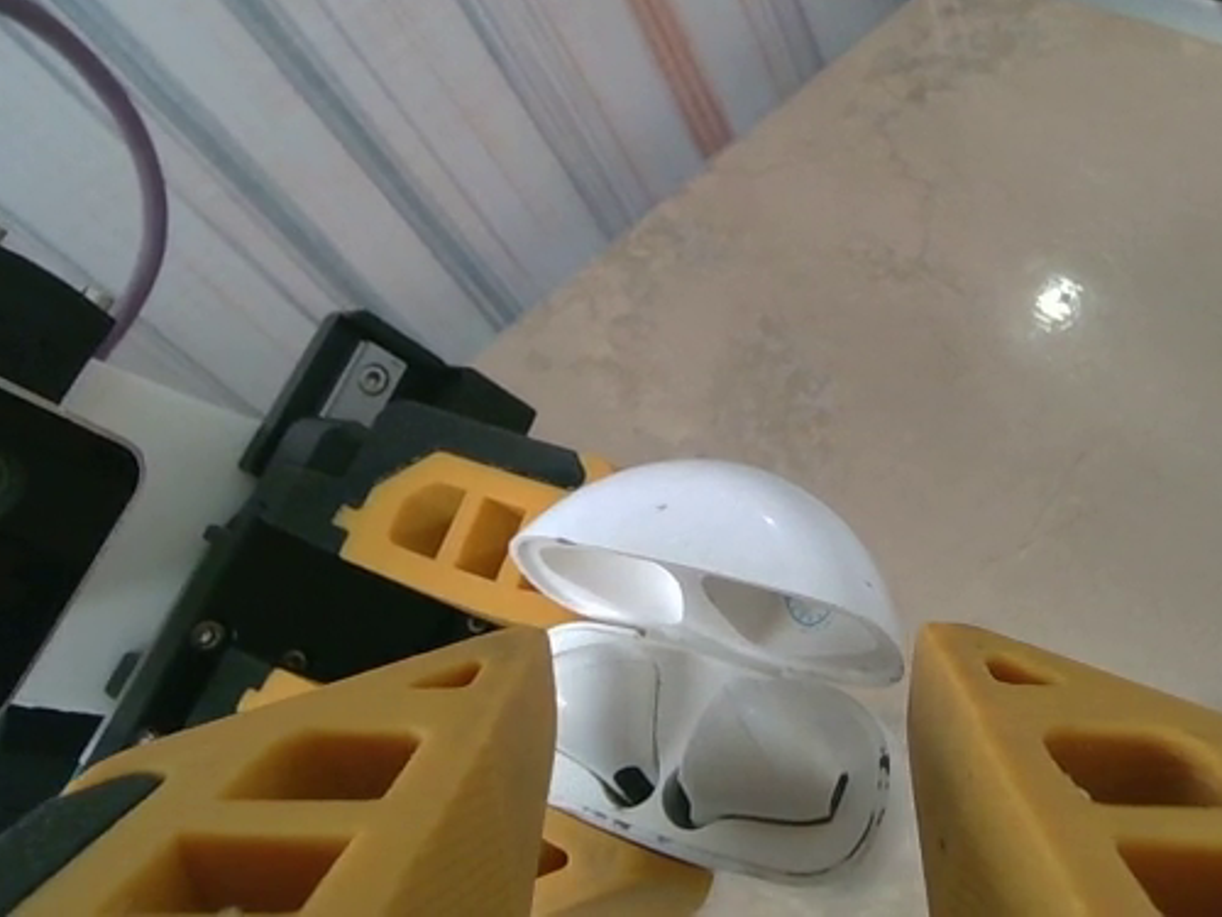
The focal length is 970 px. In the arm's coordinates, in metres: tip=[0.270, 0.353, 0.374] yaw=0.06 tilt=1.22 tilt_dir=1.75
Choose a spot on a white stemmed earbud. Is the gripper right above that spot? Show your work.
White stemmed earbud: at (604, 683)
Where the gripper would land: (779, 722)
Gap right in the picture ≈ -0.017 m
Gap up in the picture ≈ 0.004 m
Picture right, in the arm's axes = (cos(yaw), sin(yaw)) = (cos(0.06), sin(0.06)) = (0.998, 0.060)
Picture up, in the arm's axes = (-sin(yaw), cos(yaw)) = (-0.060, 0.998)
Move = gap right × picture right + gap up × picture up = -0.017 × (0.998, 0.060) + 0.004 × (-0.060, 0.998) = (-0.017, 0.003) m
Goal = tip + move = (0.270, 0.353) + (-0.017, 0.003) = (0.253, 0.356) m
Distance to move = √((-0.017)² + 0.003²) = 0.017 m
Lined up (within 0.02 m)? 0.017 < 0.02, so yes
